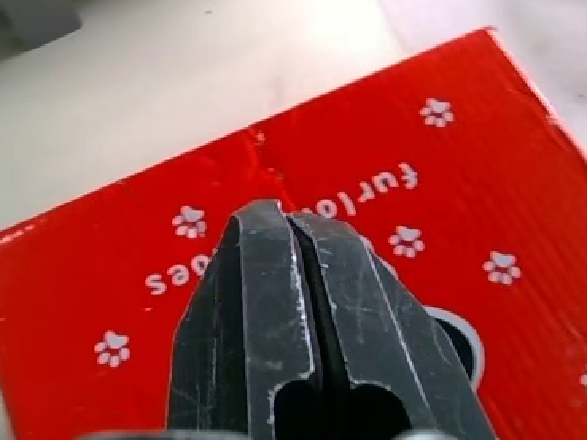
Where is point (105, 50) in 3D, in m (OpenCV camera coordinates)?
(-0.117, -0.107, 0.383)

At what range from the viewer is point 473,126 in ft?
0.663

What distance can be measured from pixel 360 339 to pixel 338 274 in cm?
1.1

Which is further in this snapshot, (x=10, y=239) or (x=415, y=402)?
(x=10, y=239)

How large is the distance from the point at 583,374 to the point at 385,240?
6.1 centimetres

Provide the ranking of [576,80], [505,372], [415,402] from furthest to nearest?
[576,80]
[505,372]
[415,402]

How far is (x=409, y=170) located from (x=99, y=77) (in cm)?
24.3

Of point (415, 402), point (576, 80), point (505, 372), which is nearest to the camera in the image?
point (415, 402)

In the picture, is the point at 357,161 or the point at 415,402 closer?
the point at 415,402

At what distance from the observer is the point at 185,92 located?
36.1cm

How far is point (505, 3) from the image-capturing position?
38.0cm

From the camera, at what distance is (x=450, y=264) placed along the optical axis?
184mm

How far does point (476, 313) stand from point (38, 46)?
0.330m

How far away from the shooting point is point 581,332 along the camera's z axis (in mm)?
169

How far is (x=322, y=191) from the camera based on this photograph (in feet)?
0.642

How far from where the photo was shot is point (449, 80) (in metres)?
0.211

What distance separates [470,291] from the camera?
0.589 feet

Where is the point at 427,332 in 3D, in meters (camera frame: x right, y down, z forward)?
(0.015, 0.012, 0.071)

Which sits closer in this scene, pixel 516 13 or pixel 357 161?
pixel 357 161

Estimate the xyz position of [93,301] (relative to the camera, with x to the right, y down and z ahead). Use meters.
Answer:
(-0.061, 0.025, 0.188)

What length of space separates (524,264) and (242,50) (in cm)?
24.6

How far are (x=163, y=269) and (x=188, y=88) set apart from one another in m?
0.198

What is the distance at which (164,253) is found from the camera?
0.630ft
